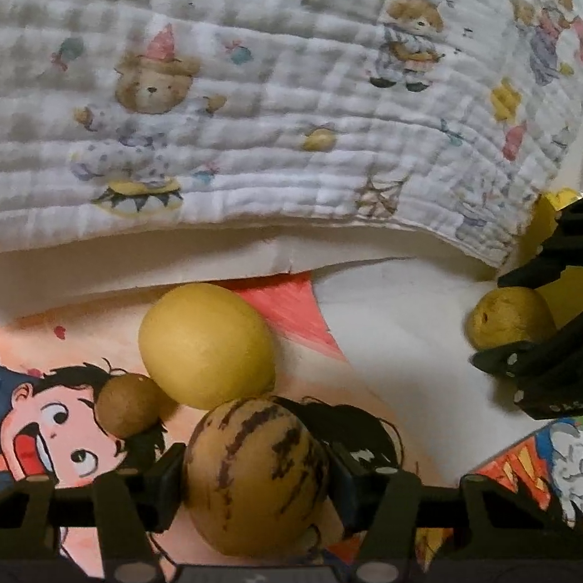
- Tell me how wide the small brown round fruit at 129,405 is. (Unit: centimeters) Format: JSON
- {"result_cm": 3.1}
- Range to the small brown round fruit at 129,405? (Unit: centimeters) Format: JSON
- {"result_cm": 16.7}
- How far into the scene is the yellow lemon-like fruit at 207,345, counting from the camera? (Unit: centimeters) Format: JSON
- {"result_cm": 16.1}
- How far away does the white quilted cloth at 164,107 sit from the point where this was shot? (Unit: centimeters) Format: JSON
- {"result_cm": 13.2}
